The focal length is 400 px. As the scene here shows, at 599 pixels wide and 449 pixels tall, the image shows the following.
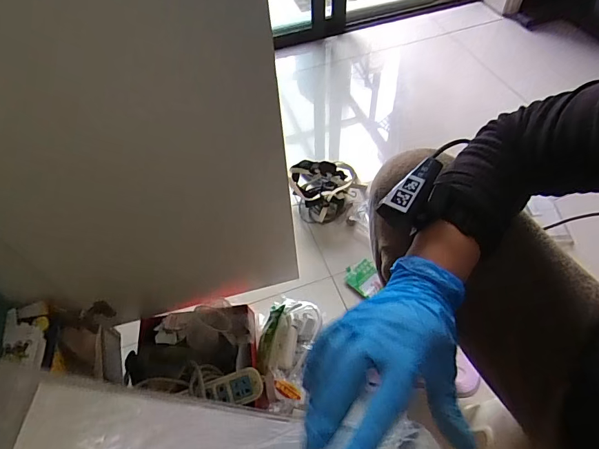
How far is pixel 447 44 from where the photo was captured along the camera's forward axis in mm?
1540

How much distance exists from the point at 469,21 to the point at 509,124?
1.391 m

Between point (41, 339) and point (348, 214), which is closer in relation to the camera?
point (41, 339)

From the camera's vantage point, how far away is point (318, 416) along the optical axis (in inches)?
9.72

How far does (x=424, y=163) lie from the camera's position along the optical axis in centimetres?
37.0

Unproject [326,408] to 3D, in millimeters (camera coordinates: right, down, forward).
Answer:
(17, 114, 247)

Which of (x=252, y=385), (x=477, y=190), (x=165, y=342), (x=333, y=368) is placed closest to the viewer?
(x=333, y=368)

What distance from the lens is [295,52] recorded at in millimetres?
1563

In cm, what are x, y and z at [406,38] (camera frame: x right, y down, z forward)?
(41.4, -71.9, 154.7)

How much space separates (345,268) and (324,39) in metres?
1.045

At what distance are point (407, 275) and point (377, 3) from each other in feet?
5.157

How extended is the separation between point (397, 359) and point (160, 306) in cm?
64.4

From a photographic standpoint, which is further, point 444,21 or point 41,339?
point 444,21

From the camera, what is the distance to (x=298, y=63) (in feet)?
5.255

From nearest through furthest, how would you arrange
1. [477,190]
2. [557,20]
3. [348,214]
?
[477,190], [348,214], [557,20]

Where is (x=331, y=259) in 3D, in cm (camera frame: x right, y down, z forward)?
(7.7, 8.4, 94.5)

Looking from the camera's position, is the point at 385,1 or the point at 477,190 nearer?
the point at 477,190

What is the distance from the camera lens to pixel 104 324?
799 mm

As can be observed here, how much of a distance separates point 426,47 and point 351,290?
1151 millimetres

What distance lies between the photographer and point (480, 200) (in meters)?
0.359

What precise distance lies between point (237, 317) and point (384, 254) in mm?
407

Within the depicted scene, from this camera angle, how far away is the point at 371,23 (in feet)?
5.196

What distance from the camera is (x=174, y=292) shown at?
804mm
